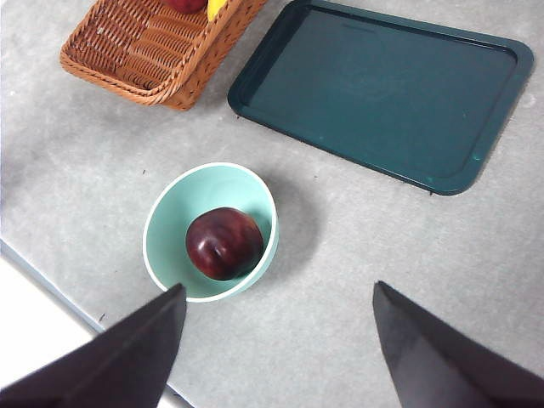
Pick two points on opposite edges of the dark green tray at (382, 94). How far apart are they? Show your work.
Physical size ≈ 27.0 cm
Edges: (265, 35), (503, 127)
Apparent size = √((503 - 265)² + (127 - 35)²) = 255 px
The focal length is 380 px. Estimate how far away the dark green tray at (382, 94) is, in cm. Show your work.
Distance = focal length × physical size / apparent size = 380 × 27.0 / 255 = 40.2 cm
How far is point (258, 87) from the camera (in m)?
0.424
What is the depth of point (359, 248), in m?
0.328
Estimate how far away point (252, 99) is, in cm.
42.0
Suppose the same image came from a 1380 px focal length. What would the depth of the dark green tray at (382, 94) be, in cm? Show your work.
Distance = focal length × physical size / apparent size = 1380 × 27.0 / 255 = 146.1 cm
